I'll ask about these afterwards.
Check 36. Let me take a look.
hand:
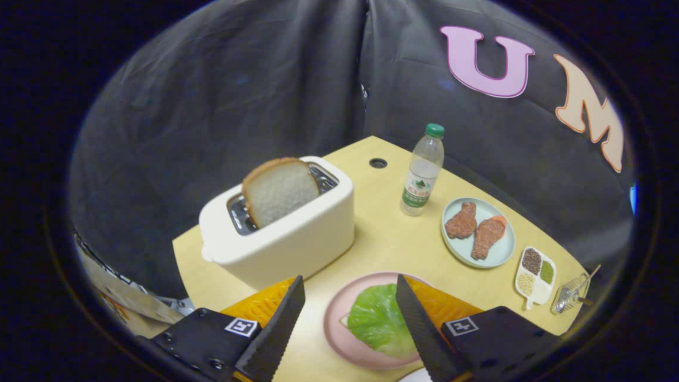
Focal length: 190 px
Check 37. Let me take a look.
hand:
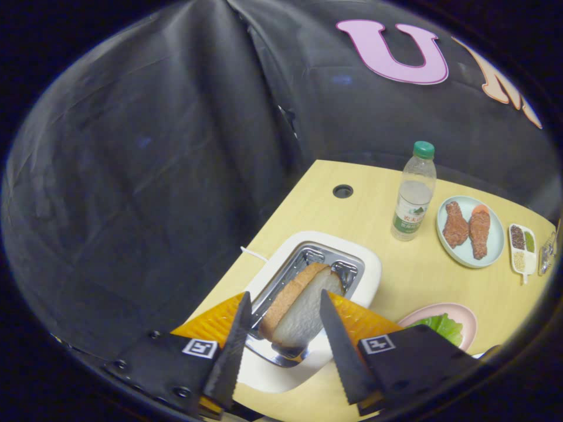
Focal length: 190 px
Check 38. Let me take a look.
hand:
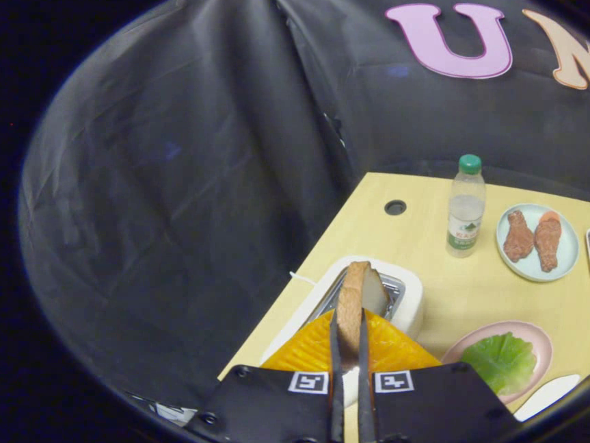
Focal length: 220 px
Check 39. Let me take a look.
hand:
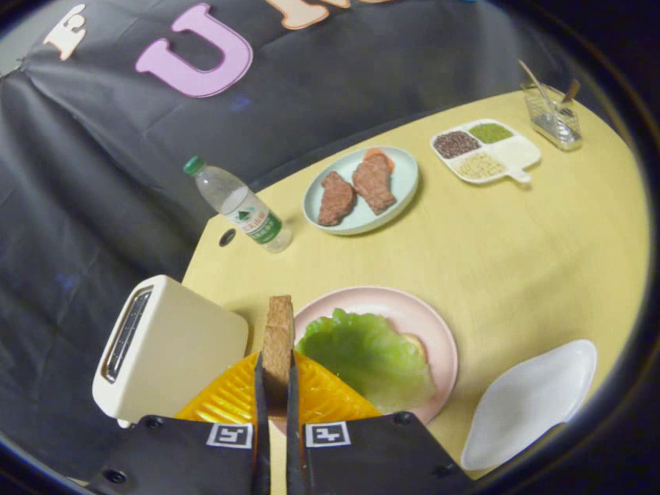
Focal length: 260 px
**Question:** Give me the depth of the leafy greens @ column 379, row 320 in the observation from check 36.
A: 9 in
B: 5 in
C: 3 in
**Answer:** A

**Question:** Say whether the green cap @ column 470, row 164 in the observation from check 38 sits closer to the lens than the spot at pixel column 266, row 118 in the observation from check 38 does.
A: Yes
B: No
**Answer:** A

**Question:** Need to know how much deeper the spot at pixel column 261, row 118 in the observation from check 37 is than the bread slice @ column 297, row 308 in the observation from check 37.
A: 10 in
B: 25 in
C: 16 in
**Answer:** C

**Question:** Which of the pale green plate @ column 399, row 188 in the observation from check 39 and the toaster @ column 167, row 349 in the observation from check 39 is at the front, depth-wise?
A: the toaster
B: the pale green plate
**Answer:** A

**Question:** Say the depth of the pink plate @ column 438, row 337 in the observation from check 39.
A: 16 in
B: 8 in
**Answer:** B

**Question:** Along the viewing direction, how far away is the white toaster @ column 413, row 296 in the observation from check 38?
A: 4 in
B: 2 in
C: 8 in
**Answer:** C

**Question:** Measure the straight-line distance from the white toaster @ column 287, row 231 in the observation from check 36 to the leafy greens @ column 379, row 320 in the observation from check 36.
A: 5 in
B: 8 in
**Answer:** B

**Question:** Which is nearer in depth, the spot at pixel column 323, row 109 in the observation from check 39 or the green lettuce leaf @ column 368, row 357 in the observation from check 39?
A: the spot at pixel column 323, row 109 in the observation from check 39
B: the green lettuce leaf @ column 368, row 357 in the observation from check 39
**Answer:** B

